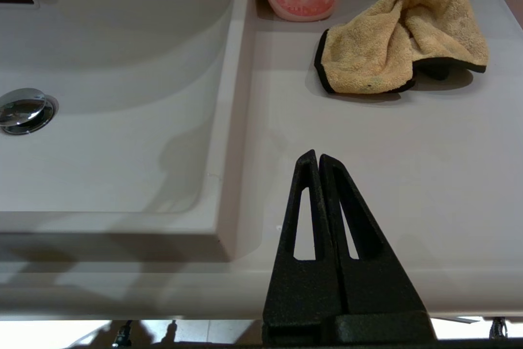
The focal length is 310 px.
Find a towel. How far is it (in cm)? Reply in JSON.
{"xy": [398, 46], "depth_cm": 33.4}
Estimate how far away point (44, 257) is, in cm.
25.3
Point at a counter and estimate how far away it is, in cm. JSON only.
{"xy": [447, 184], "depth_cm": 30.3}
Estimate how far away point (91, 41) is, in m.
0.426
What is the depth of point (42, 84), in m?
0.450
